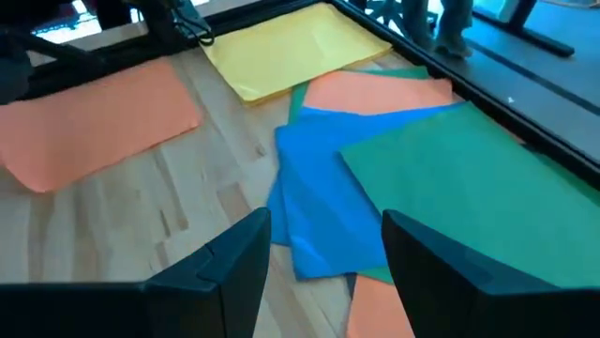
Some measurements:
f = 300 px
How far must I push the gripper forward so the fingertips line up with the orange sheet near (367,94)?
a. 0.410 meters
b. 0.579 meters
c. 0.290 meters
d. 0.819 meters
a
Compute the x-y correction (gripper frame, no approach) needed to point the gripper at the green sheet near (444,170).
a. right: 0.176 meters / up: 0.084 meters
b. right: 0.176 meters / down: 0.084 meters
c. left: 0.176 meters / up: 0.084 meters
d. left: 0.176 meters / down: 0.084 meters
b
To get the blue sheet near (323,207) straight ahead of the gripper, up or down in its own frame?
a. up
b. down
b
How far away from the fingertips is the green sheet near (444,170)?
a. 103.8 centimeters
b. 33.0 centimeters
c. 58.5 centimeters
b
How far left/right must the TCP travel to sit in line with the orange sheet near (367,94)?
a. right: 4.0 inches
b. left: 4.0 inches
a
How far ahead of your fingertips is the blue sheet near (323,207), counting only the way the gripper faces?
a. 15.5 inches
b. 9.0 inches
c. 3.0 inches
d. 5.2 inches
b
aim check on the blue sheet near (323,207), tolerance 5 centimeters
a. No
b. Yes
a
